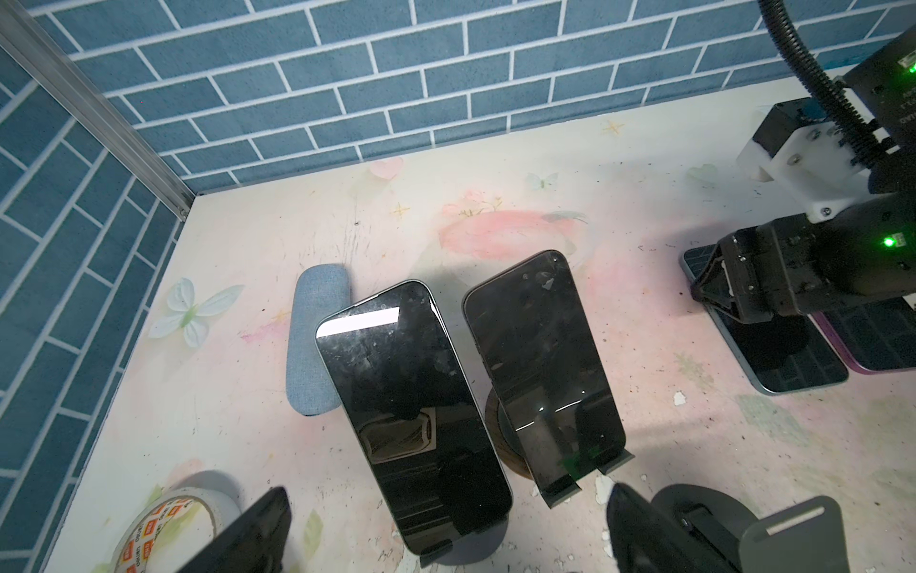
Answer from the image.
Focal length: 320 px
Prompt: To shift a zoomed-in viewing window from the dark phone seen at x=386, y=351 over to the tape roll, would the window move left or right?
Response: left

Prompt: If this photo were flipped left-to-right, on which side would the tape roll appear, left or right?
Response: right

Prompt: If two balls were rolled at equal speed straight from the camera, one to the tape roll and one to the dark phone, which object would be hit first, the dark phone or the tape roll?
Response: the dark phone

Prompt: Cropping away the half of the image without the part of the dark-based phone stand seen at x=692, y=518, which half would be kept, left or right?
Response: right

